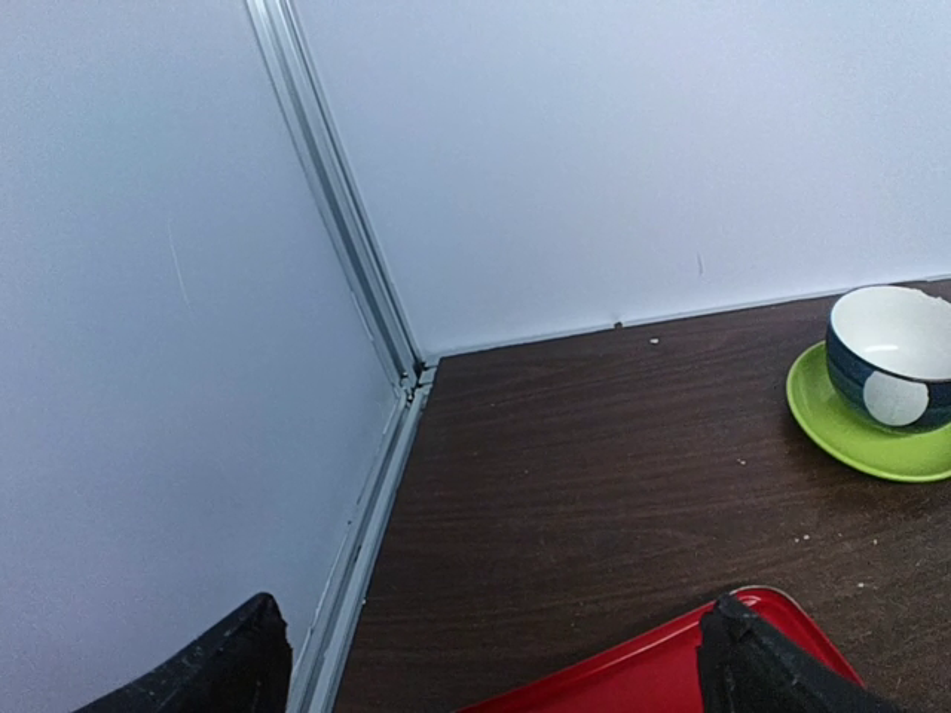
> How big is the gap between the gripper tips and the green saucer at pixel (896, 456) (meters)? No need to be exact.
0.29 m.
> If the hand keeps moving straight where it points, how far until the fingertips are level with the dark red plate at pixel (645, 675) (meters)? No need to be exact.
0.06 m.
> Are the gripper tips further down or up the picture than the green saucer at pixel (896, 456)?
Down.
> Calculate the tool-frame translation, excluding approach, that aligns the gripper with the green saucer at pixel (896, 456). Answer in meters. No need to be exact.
Right by 0.25 m, then down by 0.06 m.
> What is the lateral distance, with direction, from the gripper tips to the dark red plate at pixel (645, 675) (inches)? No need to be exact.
Right by 3 in.
